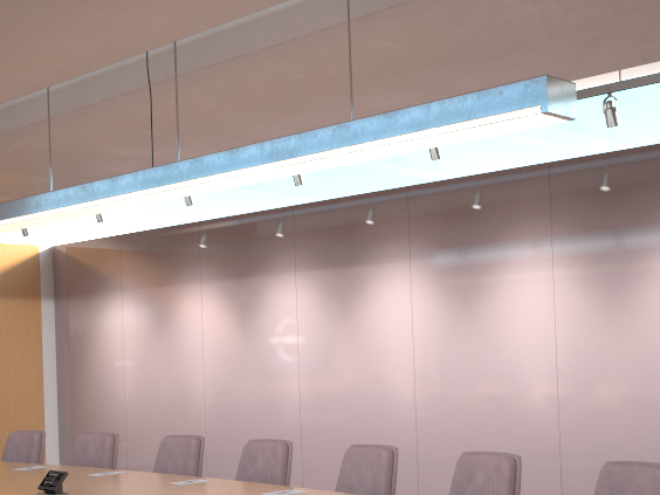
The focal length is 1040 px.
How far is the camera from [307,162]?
4675mm

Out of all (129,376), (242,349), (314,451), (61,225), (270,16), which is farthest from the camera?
(61,225)

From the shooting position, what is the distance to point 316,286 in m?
10.5

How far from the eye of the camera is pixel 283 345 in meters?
10.8

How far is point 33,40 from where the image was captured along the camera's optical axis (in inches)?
204

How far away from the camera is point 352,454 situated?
640cm

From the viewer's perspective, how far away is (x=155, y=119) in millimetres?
6954

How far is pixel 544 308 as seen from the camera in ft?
28.0

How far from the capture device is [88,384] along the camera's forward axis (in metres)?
13.4

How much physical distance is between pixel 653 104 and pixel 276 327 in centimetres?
454

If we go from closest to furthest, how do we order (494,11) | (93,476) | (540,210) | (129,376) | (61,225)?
(494,11) → (93,476) → (540,210) → (129,376) → (61,225)

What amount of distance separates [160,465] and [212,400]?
3.85 meters

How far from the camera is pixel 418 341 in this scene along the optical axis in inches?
374

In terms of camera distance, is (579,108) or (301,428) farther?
(301,428)

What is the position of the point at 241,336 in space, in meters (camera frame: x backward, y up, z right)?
(-11.28, -0.97, -0.95)

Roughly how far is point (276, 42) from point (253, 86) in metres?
0.83

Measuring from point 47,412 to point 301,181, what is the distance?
6.58 metres

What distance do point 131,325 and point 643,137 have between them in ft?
22.5

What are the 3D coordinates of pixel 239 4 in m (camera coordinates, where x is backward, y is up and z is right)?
(-4.70, 1.06, -0.39)

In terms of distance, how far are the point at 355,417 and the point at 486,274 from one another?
2088mm

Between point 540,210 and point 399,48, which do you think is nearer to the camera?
point 399,48

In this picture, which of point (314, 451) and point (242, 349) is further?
point (242, 349)

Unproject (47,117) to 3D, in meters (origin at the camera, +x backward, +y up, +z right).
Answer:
(-6.85, 0.82, -1.80)
